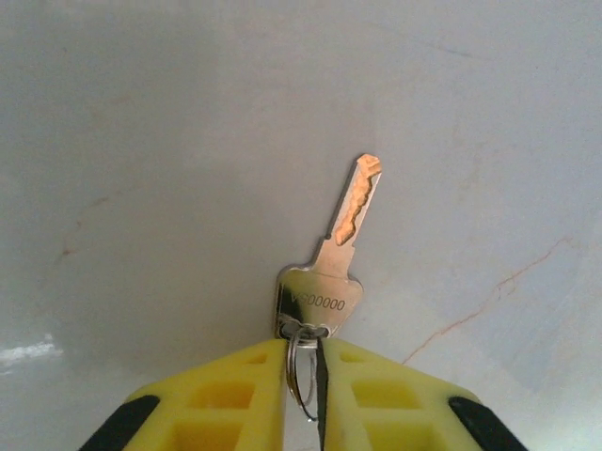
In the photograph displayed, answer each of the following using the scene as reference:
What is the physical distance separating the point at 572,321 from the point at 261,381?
0.15m

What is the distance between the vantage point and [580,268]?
0.15 meters

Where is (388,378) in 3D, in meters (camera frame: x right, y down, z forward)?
(0.017, 0.029, 0.071)

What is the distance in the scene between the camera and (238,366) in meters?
0.07

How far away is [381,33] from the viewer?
81mm

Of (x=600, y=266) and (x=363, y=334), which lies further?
(x=600, y=266)

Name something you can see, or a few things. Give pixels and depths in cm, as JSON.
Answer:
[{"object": "key", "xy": [344, 253], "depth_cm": 9.7}]

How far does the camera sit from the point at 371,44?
8.1 centimetres

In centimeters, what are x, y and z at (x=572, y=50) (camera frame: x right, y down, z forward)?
(7.7, -5.0, 10.4)

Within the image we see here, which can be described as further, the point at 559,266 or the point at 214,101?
the point at 559,266

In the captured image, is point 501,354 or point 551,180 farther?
point 501,354

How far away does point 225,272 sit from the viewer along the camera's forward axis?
0.09 metres

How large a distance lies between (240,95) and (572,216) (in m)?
0.13

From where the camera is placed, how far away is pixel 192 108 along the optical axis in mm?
72

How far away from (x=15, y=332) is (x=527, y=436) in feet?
0.71

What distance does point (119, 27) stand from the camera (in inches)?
2.47

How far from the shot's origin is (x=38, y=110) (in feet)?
0.20
